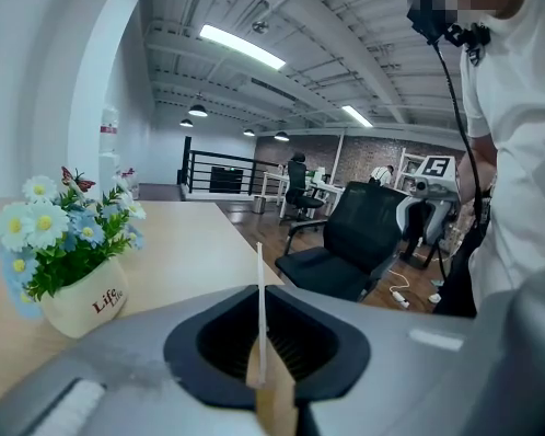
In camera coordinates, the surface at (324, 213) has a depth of 13ft.
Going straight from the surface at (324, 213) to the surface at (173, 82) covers 15ft.
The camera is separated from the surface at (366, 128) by 12ft.
